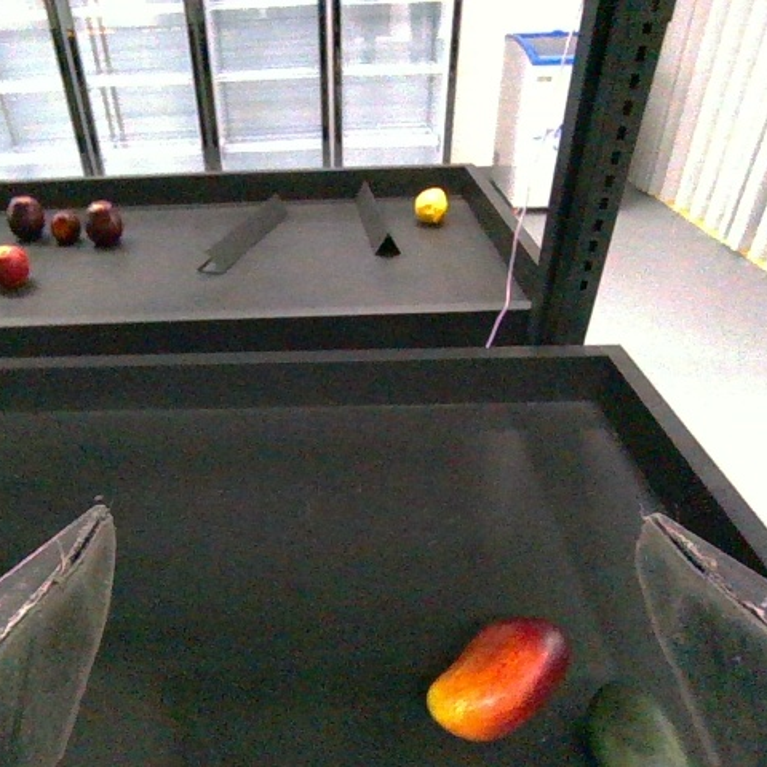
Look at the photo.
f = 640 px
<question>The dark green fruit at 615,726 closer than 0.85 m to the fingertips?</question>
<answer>yes</answer>
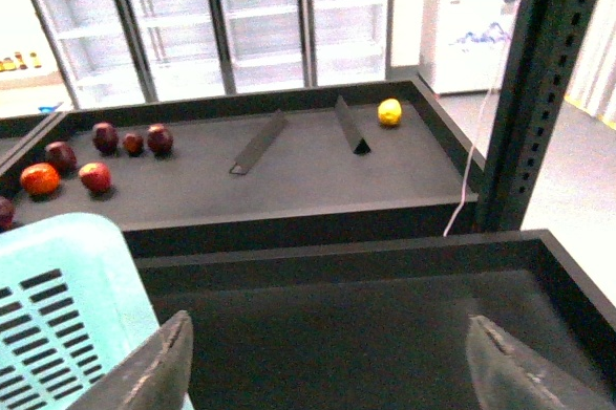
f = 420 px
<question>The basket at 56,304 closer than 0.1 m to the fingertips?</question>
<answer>no</answer>
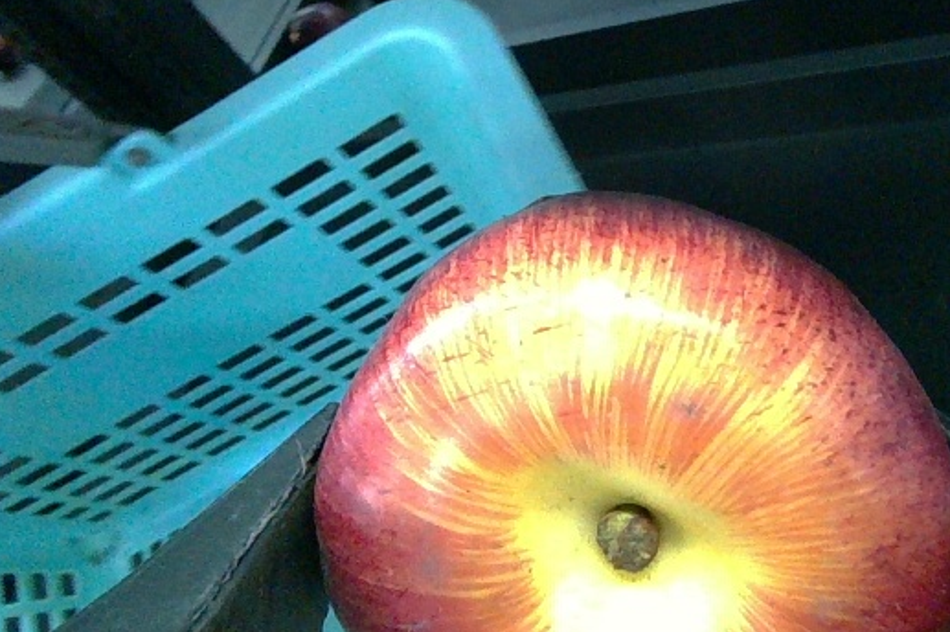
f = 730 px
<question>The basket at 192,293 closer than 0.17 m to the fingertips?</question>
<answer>no</answer>
